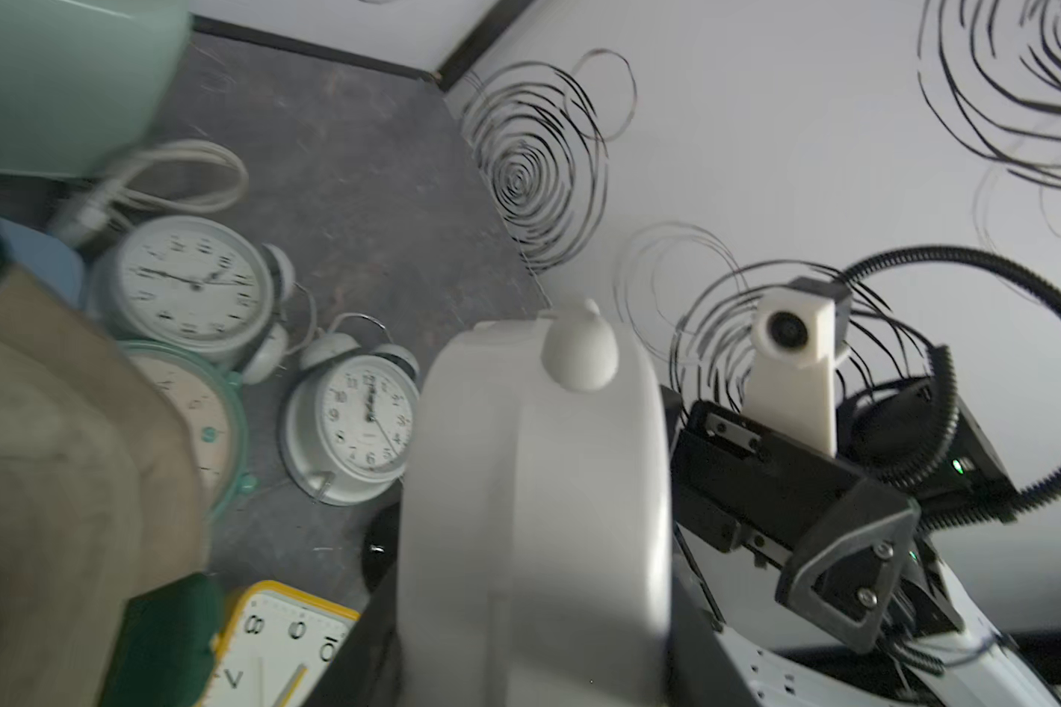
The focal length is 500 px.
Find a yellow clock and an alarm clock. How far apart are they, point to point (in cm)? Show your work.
Yellow clock: at (284, 633), depth ≈ 33.4 cm
Alarm clock: at (189, 288), depth ≈ 36.7 cm
Gap across the image ≈ 23.2 cm
Depth gap = 36.7 - 33.4 = 3.3 cm
Distance = √(gap across the image² + depth gap²) = √(23.2² + 3.3²) = 23.4 cm
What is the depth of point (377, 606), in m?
0.076
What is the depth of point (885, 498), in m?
0.222
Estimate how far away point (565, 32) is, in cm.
76.6
